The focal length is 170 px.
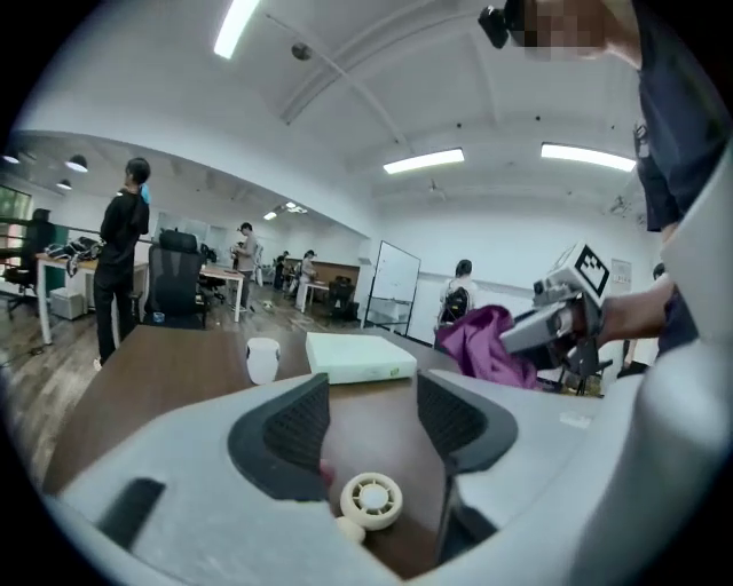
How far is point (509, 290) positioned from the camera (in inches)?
98.48

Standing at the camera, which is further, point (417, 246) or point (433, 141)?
point (417, 246)

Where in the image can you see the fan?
(373, 497)

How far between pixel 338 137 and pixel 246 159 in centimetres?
161.7

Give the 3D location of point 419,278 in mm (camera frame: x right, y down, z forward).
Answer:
(997, -234, 3562)

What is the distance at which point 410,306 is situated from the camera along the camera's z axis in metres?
3.503

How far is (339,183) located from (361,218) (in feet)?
2.969

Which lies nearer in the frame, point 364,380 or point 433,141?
point 364,380

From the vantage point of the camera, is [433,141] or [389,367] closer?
[389,367]

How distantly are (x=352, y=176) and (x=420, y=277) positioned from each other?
2650mm

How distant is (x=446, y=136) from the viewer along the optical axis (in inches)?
77.49

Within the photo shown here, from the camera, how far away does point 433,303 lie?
131.18 inches

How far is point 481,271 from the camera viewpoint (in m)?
2.795

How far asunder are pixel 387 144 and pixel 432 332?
358.4cm

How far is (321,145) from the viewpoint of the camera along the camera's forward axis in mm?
2668

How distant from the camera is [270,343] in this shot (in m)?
0.374

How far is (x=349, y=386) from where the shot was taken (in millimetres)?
434

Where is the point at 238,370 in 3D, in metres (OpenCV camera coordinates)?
(-0.346, 0.209, 0.360)
